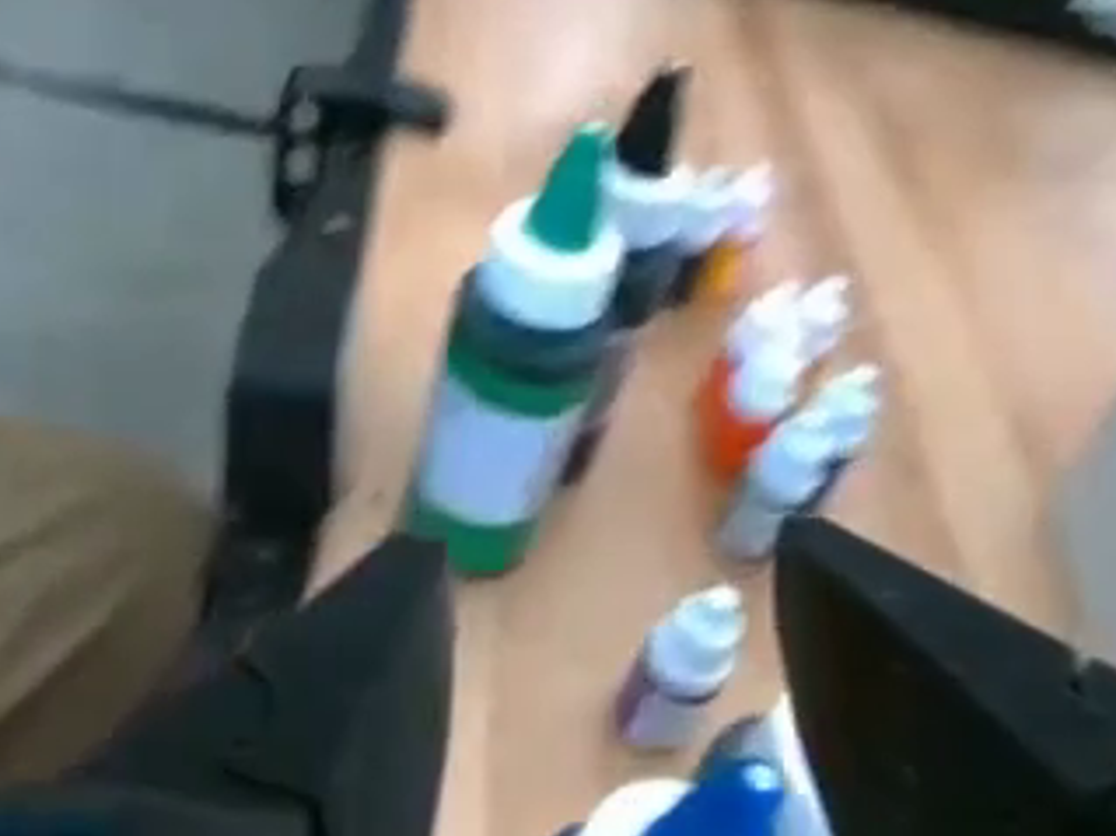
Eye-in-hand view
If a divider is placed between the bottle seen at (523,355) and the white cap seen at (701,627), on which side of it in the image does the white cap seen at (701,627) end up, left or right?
Right.
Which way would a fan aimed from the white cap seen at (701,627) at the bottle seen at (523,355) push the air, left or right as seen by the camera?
Left.
